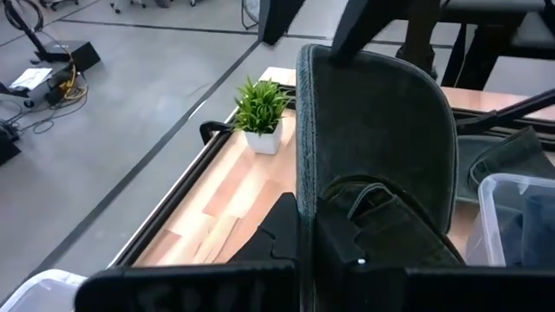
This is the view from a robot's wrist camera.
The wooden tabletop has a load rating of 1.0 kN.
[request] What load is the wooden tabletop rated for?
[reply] 1.0 kN
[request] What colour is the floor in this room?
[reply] Grey
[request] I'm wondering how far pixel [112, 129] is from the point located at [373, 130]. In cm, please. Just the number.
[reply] 248.1
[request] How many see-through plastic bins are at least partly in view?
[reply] Two bins
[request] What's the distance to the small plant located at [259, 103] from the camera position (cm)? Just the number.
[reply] 53.2
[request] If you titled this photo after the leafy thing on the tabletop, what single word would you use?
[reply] Plant
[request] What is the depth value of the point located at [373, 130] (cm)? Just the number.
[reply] 17.3
